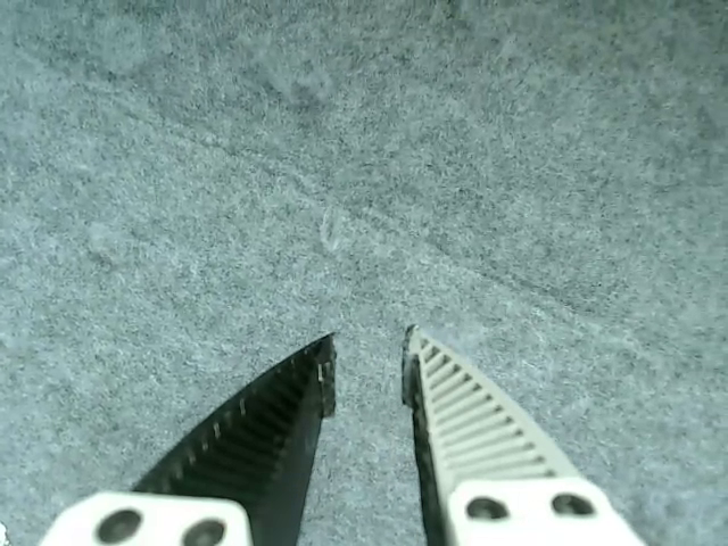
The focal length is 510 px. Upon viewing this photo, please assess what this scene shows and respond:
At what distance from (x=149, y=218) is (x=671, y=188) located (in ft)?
0.68

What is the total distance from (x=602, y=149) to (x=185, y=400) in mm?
199

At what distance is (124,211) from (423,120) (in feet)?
0.43

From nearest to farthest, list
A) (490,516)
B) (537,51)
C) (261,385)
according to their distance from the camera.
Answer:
1. (490,516)
2. (261,385)
3. (537,51)

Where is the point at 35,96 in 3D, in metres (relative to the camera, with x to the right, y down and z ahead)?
(-0.137, -0.074, 0.215)

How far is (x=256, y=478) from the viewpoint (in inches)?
3.44

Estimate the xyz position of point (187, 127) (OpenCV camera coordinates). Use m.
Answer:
(-0.072, -0.059, 0.210)

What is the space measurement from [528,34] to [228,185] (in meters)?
0.13

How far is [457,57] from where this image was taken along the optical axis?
19.7 centimetres

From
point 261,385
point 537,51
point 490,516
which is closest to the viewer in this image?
point 490,516

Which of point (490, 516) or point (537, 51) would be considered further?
point (537, 51)

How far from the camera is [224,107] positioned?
20.8cm

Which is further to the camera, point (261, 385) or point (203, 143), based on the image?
point (203, 143)

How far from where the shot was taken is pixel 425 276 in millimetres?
208

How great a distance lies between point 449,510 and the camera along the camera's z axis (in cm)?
7.5

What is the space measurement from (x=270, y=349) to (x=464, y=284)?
0.09 metres

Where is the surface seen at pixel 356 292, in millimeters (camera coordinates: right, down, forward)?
(-3, 8, 212)

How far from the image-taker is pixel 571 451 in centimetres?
21.0

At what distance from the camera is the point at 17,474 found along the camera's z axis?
237 mm

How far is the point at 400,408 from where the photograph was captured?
0.22 m

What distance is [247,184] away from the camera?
8.29 inches

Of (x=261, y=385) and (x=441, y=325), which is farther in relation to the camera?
(x=441, y=325)

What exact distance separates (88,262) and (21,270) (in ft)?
0.10
